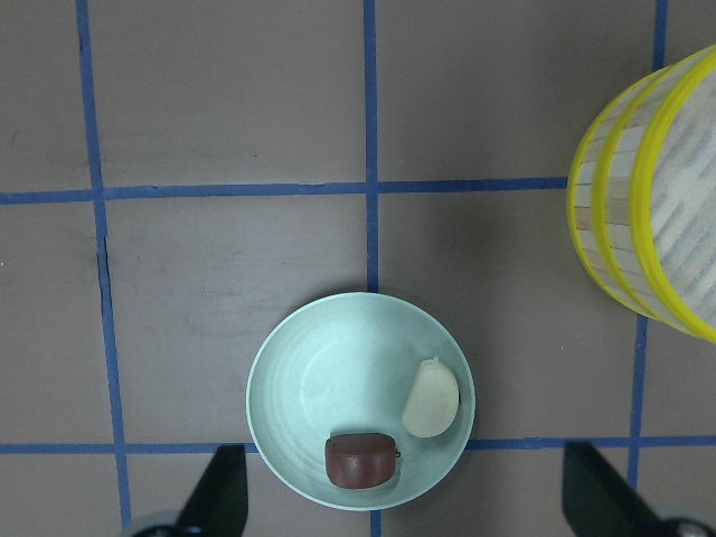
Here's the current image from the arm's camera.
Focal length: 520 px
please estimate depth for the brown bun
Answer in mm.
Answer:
439
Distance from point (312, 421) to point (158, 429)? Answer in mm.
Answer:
146
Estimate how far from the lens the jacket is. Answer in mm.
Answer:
Not in the image
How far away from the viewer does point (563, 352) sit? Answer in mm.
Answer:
466
